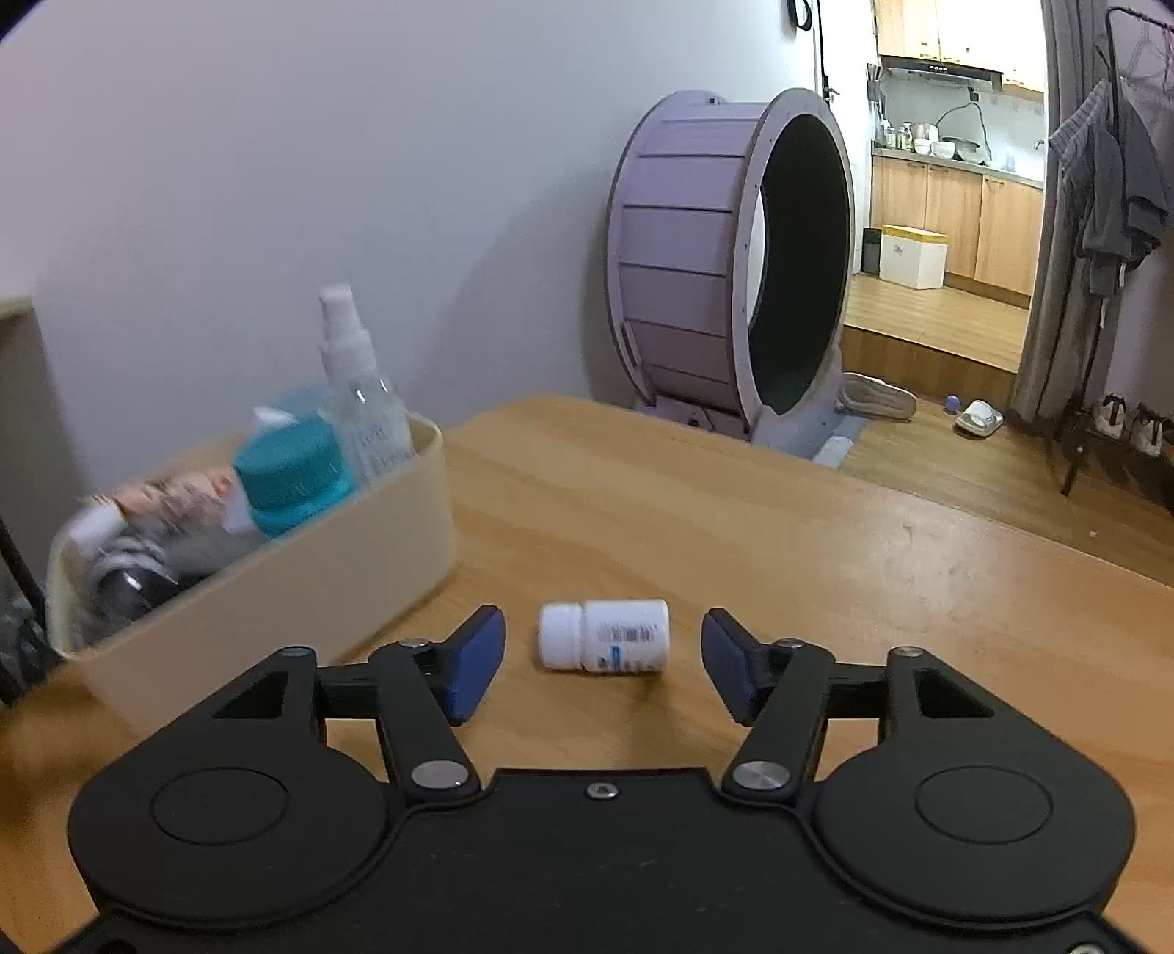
1. quick one: does the cream storage bin at pixel (910,253) move right or left to get to the white pill bottle at pixel (621,637)?
Left
2. Based on the photo, is the white pill bottle at pixel (621,637) too wide to grip with fingers that open to 0.5 inches? Yes or no?
Yes
3. The white pill bottle at pixel (621,637) stays put while the cream storage bin at pixel (910,253) is moved to it. Is that move closer to the camera or farther from the camera?
Closer
